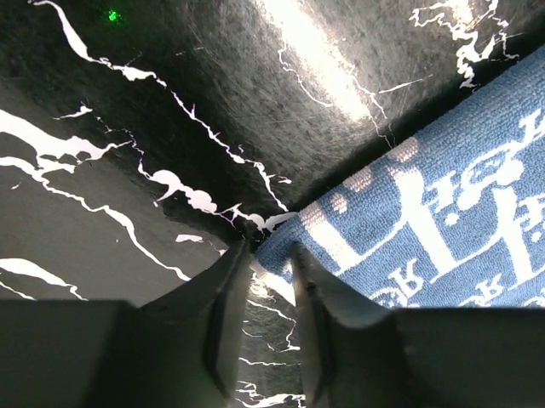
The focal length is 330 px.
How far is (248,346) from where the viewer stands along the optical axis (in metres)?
0.20

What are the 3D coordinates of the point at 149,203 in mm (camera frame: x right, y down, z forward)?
(-48, -1, 128)

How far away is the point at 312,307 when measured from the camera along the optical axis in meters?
0.08

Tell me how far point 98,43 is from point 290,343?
0.604 feet

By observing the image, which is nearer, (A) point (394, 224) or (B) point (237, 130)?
(B) point (237, 130)

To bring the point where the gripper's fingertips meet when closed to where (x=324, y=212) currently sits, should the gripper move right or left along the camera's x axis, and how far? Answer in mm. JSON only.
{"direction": "right", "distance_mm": 23}

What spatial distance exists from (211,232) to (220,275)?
0.05 m

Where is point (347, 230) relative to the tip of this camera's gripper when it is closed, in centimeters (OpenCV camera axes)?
(3.4, -0.9, -0.5)

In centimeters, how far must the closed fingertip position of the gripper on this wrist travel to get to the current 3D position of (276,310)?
5.2

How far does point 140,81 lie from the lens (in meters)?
0.10

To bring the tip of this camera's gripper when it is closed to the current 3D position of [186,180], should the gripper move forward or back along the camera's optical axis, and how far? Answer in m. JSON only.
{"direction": "back", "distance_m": 0.023}

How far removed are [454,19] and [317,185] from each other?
77mm

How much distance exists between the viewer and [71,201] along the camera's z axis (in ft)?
0.39

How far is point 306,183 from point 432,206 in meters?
0.06

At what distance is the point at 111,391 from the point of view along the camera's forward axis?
0.03m

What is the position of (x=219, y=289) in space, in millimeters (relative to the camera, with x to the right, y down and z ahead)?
(-14, 22, 88)

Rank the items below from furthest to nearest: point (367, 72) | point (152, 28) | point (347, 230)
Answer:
1. point (347, 230)
2. point (367, 72)
3. point (152, 28)

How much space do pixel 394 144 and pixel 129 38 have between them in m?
0.10

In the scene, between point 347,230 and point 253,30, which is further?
point 347,230

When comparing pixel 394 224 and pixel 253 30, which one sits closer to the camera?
pixel 253 30

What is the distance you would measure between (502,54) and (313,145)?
8.0 cm

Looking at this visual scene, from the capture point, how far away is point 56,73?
0.10 metres

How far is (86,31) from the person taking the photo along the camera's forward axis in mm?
92

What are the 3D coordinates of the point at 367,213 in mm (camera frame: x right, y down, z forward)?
(40, 3, 141)

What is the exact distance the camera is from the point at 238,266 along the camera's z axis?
0.11 m

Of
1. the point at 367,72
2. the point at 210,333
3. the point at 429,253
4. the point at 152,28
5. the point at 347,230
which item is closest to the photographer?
the point at 210,333

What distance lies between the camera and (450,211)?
156 mm
